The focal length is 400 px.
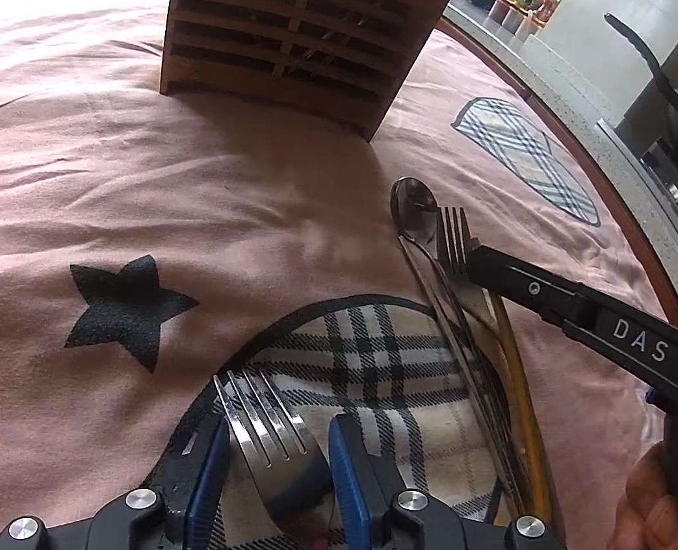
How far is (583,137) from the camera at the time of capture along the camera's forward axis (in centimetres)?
47.9

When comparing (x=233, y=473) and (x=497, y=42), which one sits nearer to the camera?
(x=233, y=473)

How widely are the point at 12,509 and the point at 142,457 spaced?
4.6 cm

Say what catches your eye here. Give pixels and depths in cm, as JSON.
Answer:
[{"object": "fork", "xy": [274, 437], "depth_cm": 11.3}, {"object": "plaid heart", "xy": [359, 352], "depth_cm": 15.1}]

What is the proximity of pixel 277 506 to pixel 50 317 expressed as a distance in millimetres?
96

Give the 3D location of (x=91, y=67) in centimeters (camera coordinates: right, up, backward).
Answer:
(-15.4, 14.5, -20.3)

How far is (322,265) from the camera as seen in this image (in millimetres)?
169

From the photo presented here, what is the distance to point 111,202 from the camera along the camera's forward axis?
14.4 centimetres

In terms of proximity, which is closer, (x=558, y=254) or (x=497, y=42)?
(x=558, y=254)

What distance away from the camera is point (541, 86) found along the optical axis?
0.533 metres

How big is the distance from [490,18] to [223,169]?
1.194 meters

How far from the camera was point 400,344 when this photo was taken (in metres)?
0.162

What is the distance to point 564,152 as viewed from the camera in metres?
0.450

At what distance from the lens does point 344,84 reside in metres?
0.226

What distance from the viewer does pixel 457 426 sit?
153 millimetres

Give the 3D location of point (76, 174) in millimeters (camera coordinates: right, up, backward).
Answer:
(-113, 49, -146)

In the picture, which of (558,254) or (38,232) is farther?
(558,254)

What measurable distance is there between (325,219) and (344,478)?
12.6cm
